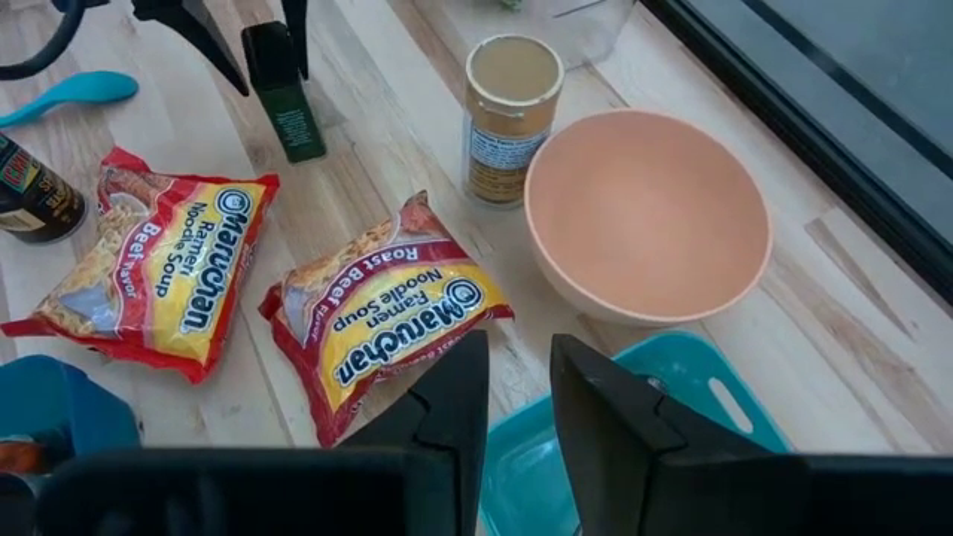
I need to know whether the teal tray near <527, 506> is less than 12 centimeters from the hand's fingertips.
no
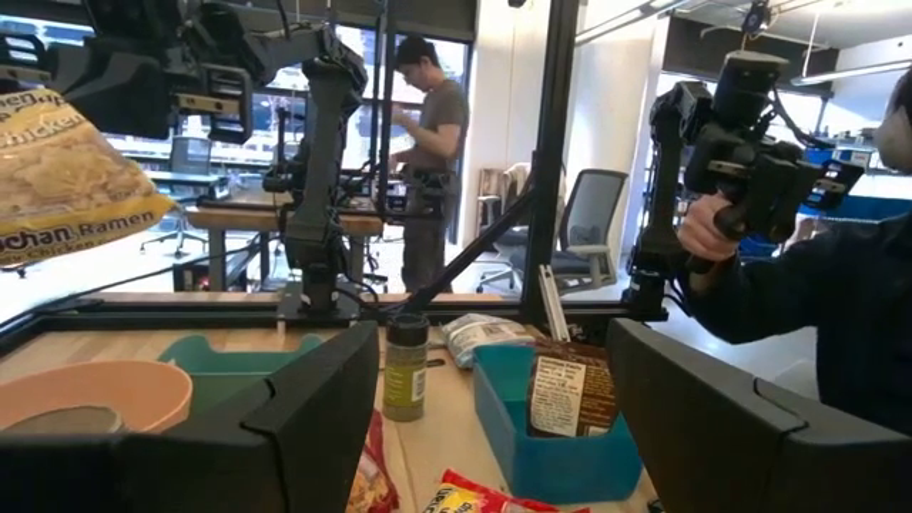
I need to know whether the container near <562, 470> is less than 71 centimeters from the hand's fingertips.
yes
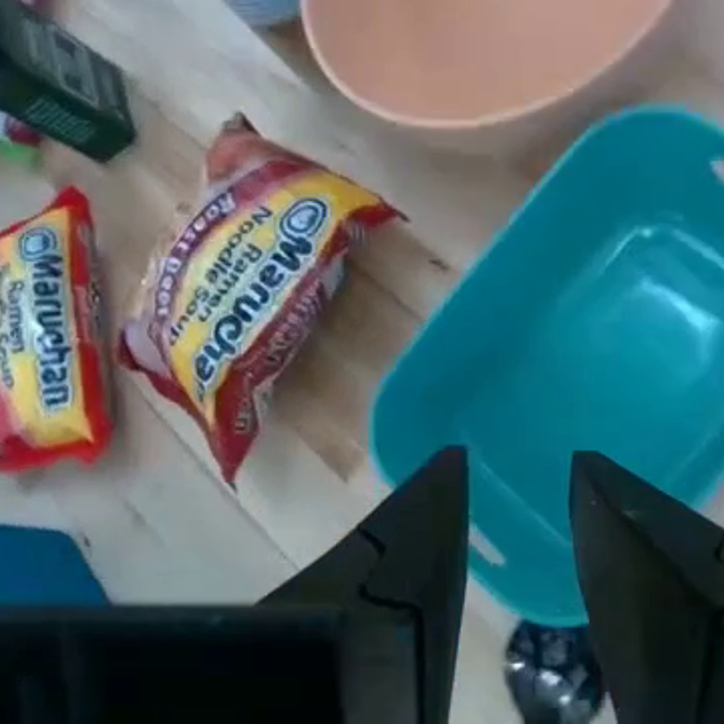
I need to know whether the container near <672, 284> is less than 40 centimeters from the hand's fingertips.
yes
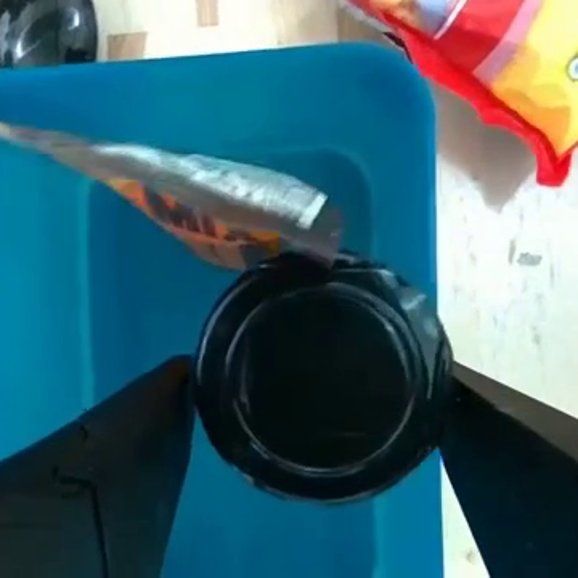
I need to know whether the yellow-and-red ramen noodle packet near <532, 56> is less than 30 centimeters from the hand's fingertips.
yes
